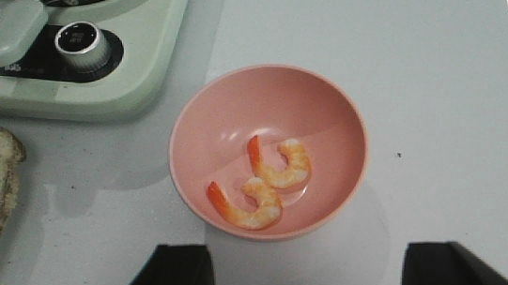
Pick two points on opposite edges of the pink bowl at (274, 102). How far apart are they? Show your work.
Real size ≈ 13.1 cm
Edge pixels: (169, 152), (366, 152)
Size in pixels = 366 - 169 = 197 px
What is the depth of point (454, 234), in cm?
33.9
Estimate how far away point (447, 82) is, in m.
0.407
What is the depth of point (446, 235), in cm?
33.9
